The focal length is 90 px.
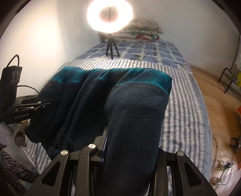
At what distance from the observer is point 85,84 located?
0.153 meters

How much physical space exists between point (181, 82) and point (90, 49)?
937 mm

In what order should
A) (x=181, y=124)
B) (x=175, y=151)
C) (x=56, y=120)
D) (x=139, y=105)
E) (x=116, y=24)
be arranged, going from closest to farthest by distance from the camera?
(x=139, y=105), (x=56, y=120), (x=175, y=151), (x=181, y=124), (x=116, y=24)

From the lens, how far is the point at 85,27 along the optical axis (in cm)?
67.2

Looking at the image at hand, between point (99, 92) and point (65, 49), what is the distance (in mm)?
767

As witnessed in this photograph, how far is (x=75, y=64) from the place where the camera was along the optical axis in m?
0.607

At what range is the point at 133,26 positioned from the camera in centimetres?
76.5

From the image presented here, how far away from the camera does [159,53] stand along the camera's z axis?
69.1cm

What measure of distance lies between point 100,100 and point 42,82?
2.134 feet

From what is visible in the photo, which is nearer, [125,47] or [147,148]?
[147,148]

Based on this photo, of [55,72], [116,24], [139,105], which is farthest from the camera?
[55,72]

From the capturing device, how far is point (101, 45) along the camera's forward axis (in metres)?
0.932

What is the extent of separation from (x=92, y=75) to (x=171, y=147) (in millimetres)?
274

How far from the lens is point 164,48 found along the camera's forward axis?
31.50 inches

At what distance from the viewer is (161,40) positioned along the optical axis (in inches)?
42.67

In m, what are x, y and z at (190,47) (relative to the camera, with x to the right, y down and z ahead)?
(1.160, -0.954, 1.009)

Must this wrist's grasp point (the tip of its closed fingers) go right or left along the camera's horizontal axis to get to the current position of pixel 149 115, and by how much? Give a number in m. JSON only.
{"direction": "right", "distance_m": 0.025}

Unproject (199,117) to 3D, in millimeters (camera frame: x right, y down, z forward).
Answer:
(307, 51, 264)

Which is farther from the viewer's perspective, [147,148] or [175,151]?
[175,151]

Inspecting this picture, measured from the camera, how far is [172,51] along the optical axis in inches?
30.81

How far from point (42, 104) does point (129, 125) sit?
169 mm

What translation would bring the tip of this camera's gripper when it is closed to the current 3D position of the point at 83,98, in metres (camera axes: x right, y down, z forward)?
(-0.061, -0.047, 0.013)

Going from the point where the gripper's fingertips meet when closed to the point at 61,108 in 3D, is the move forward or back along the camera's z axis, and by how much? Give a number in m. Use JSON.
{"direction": "forward", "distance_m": 0.031}

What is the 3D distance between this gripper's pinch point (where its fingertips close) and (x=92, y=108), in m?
0.055

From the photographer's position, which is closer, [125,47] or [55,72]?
[55,72]

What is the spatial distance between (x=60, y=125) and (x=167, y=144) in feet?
0.904

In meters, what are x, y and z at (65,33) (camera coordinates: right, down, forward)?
(-0.457, -0.585, 0.503)
